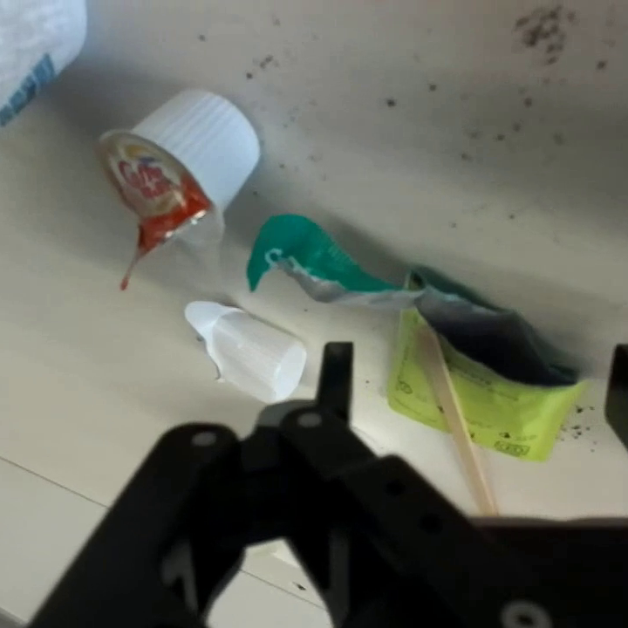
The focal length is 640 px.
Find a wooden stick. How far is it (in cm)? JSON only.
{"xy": [450, 392], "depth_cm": 19.4}
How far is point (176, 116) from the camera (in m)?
0.152
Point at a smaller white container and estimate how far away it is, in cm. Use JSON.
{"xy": [256, 353], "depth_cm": 22.1}
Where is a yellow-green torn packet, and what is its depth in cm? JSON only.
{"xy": [497, 410], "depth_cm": 19.2}
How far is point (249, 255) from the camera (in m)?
0.210
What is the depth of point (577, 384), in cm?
18.5
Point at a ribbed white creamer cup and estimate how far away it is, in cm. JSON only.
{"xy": [206, 139], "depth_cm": 15.2}
